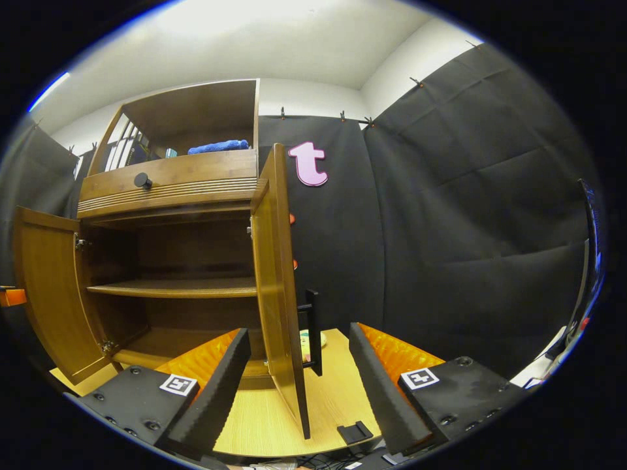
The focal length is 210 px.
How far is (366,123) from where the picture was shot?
1326 millimetres

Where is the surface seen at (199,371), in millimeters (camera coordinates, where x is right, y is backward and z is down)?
(-54, -70, 77)

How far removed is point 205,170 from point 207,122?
0.538 meters

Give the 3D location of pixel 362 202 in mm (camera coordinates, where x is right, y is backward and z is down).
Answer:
(282, -1168, -215)

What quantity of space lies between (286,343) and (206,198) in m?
0.397

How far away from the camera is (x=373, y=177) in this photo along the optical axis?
121.6cm

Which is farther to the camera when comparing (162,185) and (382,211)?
(382,211)

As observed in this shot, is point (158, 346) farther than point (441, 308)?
No

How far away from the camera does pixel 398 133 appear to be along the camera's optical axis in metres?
1.034

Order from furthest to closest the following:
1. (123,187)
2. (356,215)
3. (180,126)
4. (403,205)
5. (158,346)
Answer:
1. (356,215)
2. (403,205)
3. (180,126)
4. (158,346)
5. (123,187)

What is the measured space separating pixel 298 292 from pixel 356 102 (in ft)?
8.906

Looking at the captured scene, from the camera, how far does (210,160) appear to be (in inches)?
18.01

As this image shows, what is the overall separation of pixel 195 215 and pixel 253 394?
64.2cm

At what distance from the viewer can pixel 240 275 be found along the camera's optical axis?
0.734 m

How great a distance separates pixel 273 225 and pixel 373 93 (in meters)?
2.884

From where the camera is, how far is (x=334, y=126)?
1.254 m

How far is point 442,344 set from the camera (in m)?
0.675

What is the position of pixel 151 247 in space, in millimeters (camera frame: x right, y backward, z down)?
(-682, -693, 55)

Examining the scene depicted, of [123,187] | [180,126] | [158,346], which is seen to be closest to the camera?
[123,187]

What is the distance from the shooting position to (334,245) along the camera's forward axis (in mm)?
1109

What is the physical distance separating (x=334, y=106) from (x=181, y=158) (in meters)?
2.392

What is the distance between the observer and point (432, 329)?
0.752 m

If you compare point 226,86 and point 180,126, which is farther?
point 180,126
